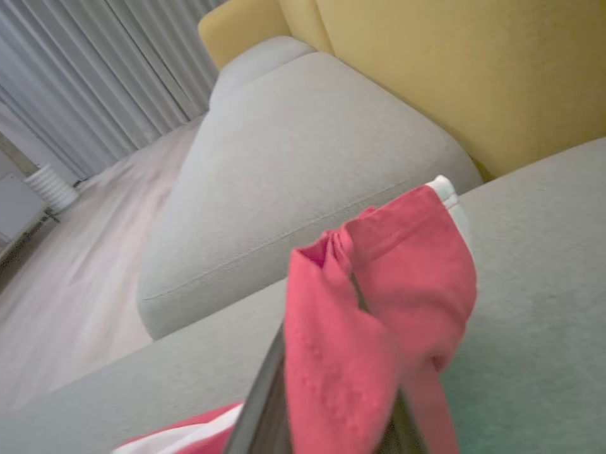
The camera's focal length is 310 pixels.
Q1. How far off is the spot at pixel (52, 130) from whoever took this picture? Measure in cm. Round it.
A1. Maybe 318 cm.

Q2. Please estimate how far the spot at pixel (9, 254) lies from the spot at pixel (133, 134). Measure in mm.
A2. I'd say 1516 mm.

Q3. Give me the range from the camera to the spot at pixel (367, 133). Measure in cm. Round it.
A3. Estimated at 49 cm.

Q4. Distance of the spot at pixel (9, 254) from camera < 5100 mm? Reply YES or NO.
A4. YES

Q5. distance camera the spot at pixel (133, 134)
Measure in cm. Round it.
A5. It's 330 cm away.

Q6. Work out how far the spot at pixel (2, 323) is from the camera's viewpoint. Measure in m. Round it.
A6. About 1.58 m.

